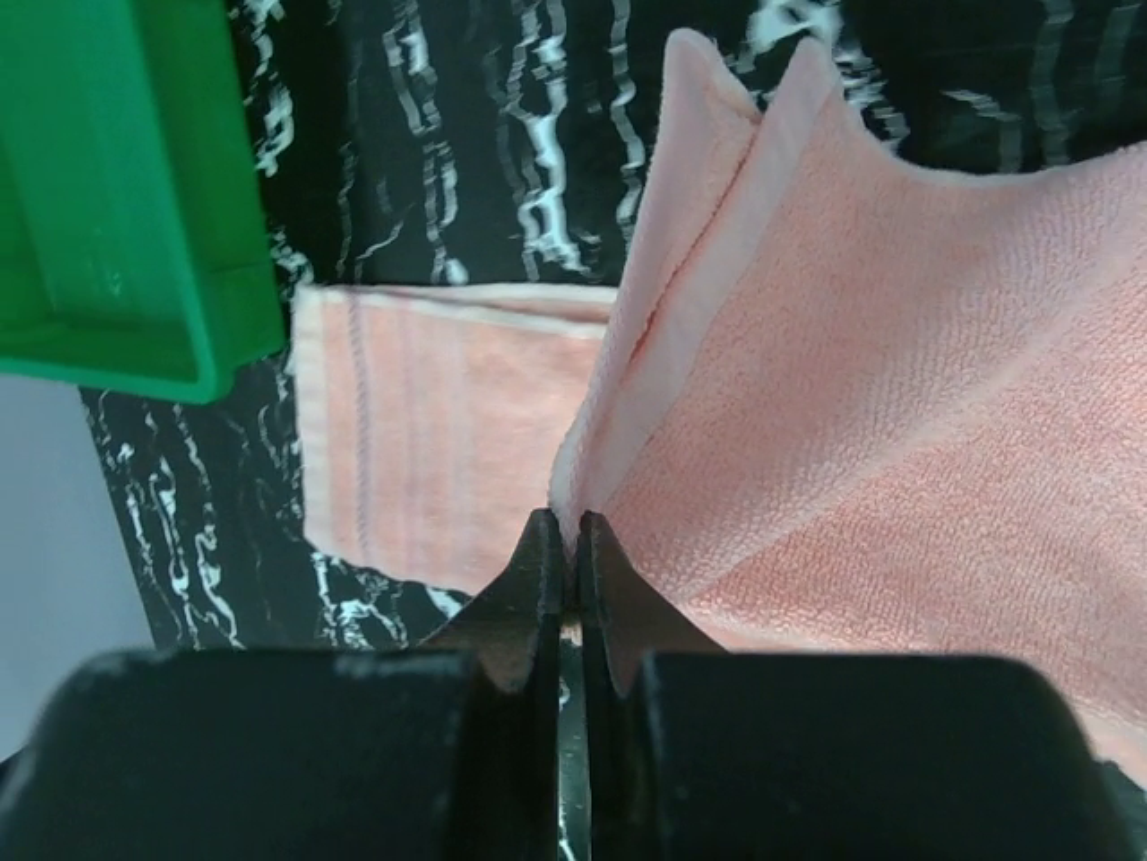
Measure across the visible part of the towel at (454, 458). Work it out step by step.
Physical span: about 16.2 cm
Endpoints: (454, 287), (454, 587)
Apparent span = 587 - 287 = 300 px
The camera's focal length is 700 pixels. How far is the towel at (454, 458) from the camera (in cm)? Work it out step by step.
Distance from the camera = focal length * physical span / apparent span = 700 * 16.2 / 300 = 37.8 cm
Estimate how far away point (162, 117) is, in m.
0.303
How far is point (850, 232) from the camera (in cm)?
22.7
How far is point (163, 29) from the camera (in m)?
0.305
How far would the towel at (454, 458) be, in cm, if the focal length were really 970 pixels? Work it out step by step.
Distance from the camera = focal length * physical span / apparent span = 970 * 16.2 / 300 = 52.4 cm
